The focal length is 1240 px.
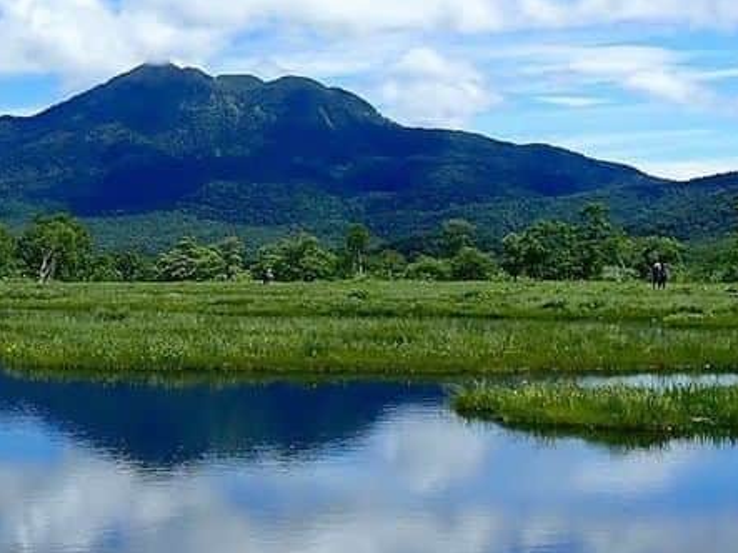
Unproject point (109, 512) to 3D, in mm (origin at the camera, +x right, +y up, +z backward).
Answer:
(-4285, -3903, -20240)

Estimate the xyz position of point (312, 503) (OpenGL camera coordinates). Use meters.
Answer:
(-1.00, -3.88, -21.44)

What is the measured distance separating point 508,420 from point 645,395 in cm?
323

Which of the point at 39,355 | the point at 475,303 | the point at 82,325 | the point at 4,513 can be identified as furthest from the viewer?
the point at 475,303

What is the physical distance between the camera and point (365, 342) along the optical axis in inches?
1701

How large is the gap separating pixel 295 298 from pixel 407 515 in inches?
1752

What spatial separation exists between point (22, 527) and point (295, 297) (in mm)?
47943

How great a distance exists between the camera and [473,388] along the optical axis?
3391 cm

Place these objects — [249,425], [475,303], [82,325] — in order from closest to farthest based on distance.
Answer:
[249,425] < [82,325] < [475,303]

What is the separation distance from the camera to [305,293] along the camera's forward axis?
71165 mm

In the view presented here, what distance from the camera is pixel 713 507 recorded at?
868 inches

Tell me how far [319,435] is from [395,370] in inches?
460

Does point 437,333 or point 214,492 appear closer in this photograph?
point 214,492

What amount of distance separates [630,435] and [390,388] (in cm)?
938

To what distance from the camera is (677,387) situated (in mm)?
32154

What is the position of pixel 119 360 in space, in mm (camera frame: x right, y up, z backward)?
(-8176, -2787, -40050)

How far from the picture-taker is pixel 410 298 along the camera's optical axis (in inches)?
2508

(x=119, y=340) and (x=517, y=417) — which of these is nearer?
(x=517, y=417)

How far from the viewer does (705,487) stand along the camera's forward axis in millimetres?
23639

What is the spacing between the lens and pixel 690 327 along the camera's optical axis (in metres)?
49.3

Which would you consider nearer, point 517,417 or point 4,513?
point 4,513

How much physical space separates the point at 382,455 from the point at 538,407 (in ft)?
19.1

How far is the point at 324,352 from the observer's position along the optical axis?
41141 mm
